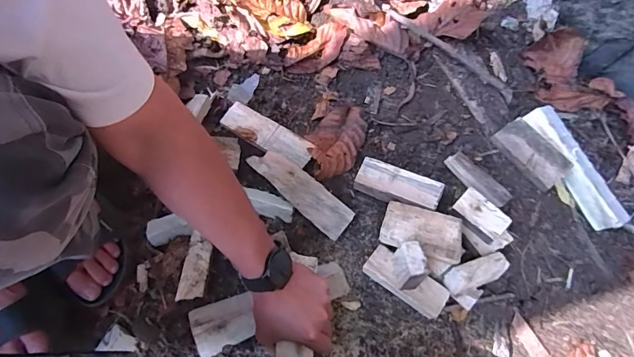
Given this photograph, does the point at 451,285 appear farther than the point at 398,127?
No

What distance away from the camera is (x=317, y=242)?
584 millimetres

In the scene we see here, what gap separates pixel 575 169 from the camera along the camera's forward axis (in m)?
0.608

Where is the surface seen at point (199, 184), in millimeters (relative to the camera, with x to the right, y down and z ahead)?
(-107, 6, 354)

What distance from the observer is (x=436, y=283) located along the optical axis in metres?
0.556

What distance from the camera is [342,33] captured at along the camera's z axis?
26.69 inches

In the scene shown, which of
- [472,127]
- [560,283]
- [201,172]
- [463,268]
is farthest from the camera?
[472,127]

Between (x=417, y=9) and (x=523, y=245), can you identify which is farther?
(x=417, y=9)

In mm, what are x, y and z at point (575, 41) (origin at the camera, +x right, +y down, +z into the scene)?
(382, -206, 626)

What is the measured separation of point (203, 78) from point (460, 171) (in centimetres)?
42.7

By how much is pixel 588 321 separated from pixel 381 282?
10.64 inches

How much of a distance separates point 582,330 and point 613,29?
16.98 inches

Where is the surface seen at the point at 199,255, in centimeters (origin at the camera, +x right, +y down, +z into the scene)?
(-16.4, 10.5, 54.1)

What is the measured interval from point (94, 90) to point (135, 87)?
32 mm

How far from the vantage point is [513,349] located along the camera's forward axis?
56.1 centimetres

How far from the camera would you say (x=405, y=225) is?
548mm

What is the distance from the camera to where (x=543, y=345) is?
0.561 metres

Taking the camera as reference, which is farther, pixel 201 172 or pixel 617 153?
pixel 617 153

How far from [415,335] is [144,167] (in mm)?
413

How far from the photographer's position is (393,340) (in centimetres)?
54.4

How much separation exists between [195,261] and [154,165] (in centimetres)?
24.5

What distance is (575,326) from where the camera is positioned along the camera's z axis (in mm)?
569

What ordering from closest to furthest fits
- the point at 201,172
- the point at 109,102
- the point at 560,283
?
1. the point at 109,102
2. the point at 201,172
3. the point at 560,283
